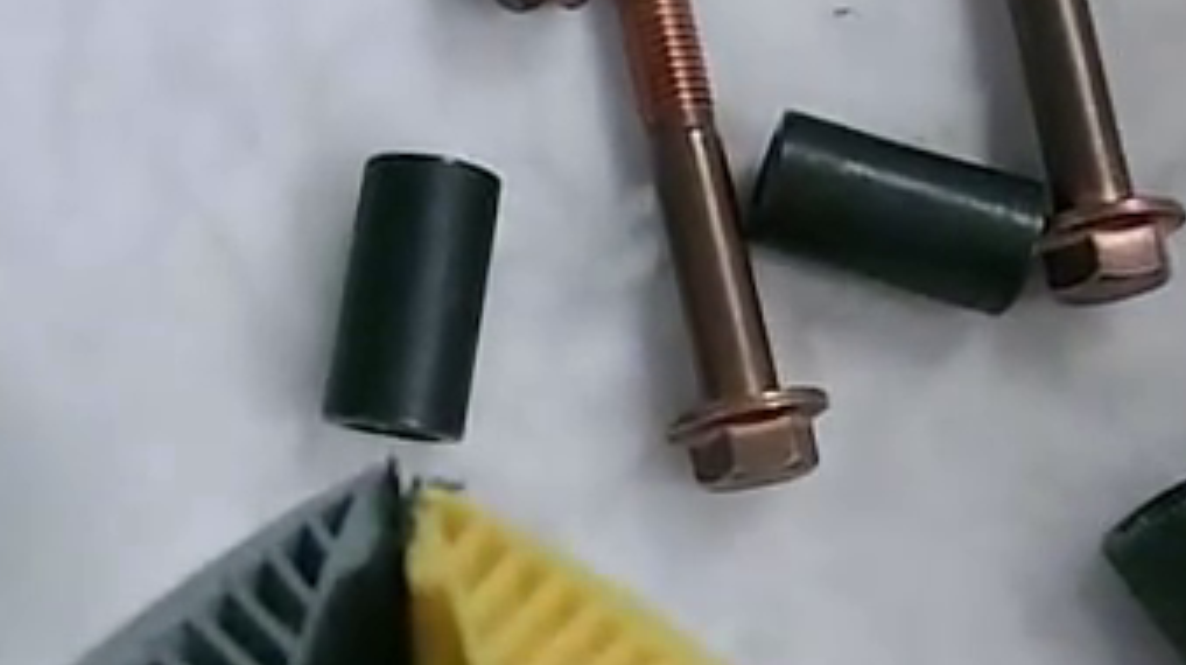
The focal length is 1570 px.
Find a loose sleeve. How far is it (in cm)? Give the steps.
Location: (411, 295)
Opposite edges: (391, 434), (435, 154)
Size in pixels = √((435 − 391)² + (434 − 154)²) = 283 px
Real size ≈ 3.5 cm
Distance from the camera = focal length × real size / size in pixels = 1570 × 3.5 / 283 = 19.4 cm
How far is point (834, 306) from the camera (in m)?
0.206
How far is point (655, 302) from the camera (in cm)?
20.7
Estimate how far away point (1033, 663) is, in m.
0.197
